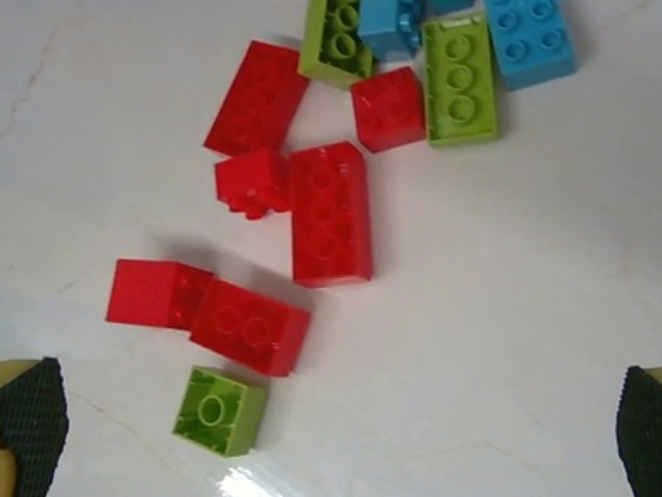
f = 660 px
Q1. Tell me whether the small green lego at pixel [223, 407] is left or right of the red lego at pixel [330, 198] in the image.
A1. Left.

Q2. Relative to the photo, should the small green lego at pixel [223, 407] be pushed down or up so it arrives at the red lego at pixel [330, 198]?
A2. Up.

